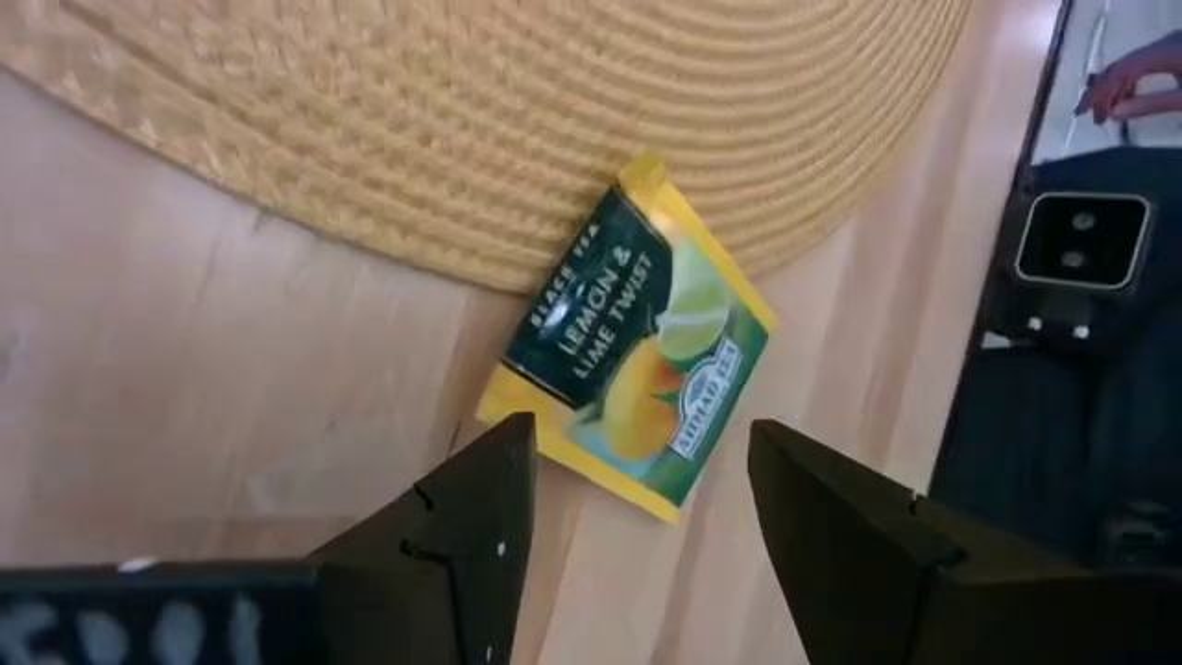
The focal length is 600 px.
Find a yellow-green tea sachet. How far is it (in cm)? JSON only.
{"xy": [628, 340], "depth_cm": 13.0}
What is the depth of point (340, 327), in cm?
10.0
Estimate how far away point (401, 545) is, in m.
0.061
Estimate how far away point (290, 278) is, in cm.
9.4
